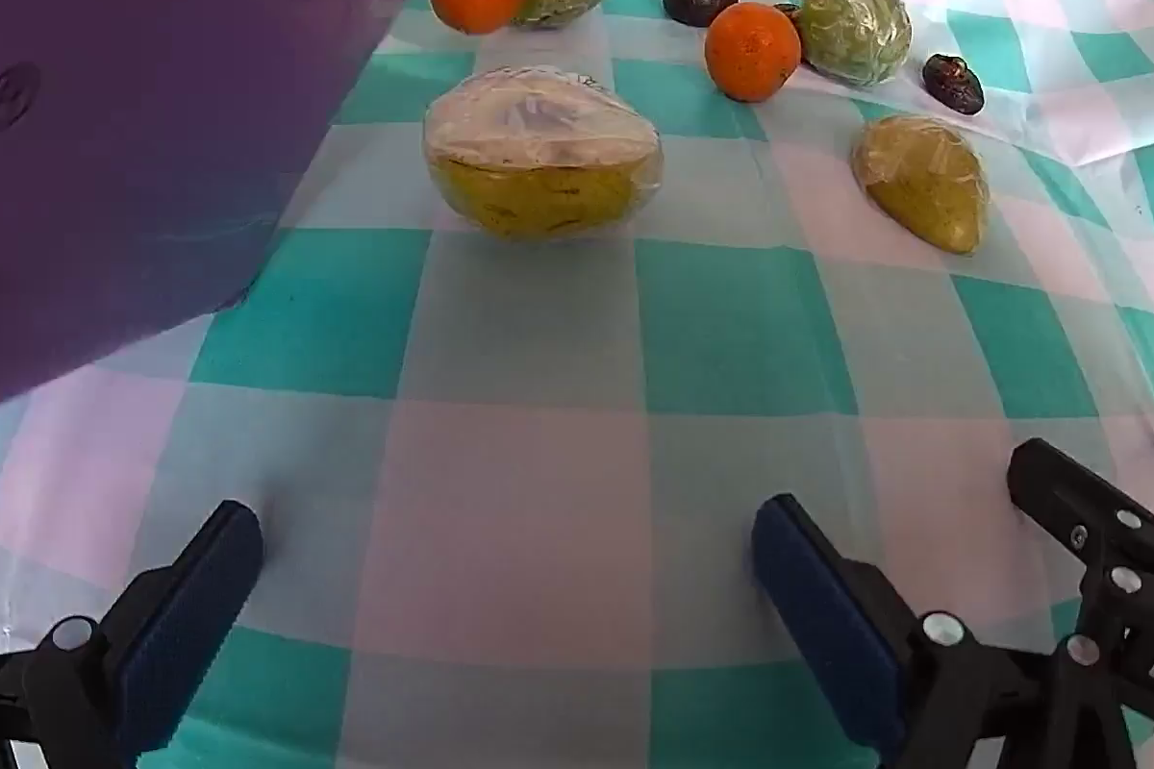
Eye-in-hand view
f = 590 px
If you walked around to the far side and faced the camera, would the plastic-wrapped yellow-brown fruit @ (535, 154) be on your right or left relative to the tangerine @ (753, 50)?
right

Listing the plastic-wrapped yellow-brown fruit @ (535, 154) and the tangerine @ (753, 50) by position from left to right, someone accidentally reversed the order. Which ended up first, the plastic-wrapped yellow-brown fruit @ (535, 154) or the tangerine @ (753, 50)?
the tangerine

